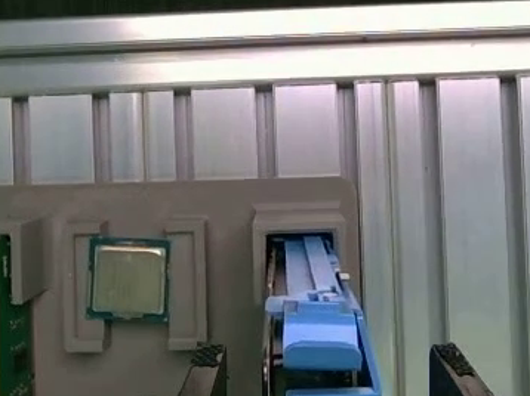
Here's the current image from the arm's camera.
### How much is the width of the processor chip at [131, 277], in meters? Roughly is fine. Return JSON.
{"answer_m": 0.04}

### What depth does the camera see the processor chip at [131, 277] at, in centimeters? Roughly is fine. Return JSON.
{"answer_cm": 26}

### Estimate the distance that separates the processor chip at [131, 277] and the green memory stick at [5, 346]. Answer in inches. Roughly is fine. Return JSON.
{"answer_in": 2}

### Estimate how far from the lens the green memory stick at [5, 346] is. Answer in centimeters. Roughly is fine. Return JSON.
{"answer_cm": 25}

